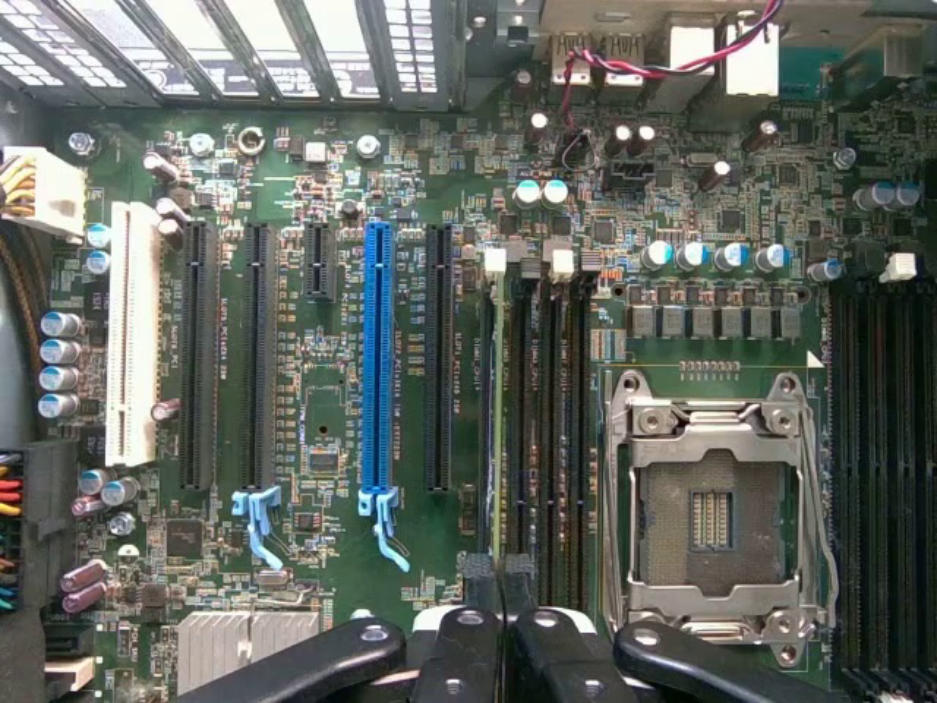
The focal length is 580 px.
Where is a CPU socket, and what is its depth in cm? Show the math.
Location: (718, 557)
Edge pixels: (601, 517), (822, 521)
Span in the image = √((822 - 601)² + (521 - 517)²) = 221 px
Physical span ≈ 7.9 cm
Depth = focal length × physical span / span in the image = 580 × 7.9 / 221 = 20.7 cm
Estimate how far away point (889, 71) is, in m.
0.187
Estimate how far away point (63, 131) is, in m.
0.203
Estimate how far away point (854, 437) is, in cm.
20.5
